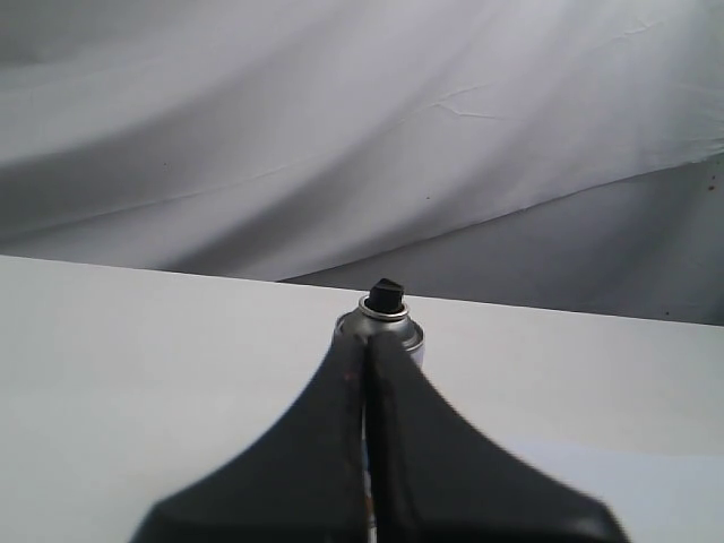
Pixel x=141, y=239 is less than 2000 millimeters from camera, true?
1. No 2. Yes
2.
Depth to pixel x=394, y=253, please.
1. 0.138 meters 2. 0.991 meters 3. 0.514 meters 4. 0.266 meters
2.
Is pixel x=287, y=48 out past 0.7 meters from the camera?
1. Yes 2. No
1.
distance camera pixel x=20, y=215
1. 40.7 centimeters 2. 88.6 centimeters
2.
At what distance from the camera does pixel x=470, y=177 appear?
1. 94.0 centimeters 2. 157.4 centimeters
1.
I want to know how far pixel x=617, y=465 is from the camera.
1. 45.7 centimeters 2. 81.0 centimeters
1.
